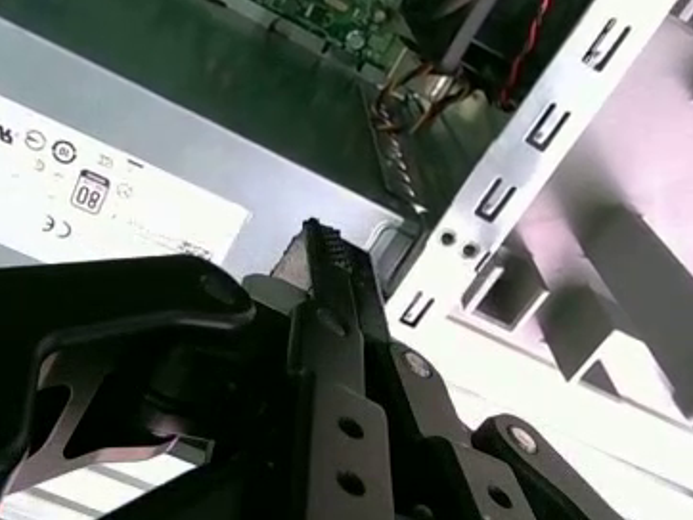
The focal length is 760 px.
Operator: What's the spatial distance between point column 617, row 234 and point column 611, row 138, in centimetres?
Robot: I get 4.6 cm.
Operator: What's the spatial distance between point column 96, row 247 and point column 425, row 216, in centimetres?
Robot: I get 9.6 cm.
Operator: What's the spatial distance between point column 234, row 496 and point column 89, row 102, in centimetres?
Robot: I get 14.5 cm.
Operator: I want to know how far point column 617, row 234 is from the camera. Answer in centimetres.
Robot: It's 38.2 cm away.
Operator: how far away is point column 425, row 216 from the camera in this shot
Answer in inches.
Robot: Close to 8.9 in.
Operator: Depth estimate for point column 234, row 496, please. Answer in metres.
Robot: Roughly 0.083 m from the viewpoint.
